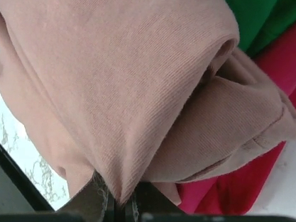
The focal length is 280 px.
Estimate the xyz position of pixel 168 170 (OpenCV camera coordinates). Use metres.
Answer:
(0.008, 0.023, 0.109)

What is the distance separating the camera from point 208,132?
108 millimetres

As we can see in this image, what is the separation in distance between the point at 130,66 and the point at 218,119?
0.039 meters

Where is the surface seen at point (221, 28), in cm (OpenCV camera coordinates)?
(2.3, -2.7, 9.3)

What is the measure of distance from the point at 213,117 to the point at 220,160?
1.9cm

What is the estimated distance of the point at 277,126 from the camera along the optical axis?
11.2 cm

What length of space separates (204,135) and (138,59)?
0.038 m

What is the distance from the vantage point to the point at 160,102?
0.093 meters

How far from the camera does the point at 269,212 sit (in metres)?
0.198

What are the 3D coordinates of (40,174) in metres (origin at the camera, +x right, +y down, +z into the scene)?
(-0.146, 0.086, 0.361)

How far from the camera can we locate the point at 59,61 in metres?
0.129

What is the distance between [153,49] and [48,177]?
0.986ft

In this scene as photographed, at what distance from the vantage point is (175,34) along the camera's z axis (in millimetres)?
98

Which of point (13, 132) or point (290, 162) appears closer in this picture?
point (290, 162)

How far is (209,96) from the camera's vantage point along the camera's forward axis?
0.110 meters

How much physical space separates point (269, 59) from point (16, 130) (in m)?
0.341

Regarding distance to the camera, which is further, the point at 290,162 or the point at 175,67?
the point at 290,162

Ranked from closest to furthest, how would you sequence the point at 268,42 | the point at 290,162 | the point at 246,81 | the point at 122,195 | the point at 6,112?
the point at 122,195, the point at 246,81, the point at 268,42, the point at 290,162, the point at 6,112

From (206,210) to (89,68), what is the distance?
0.141 meters

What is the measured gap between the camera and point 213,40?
92 millimetres

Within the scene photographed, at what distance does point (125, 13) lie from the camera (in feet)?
0.371

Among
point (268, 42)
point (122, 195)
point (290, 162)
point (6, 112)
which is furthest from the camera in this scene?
point (6, 112)
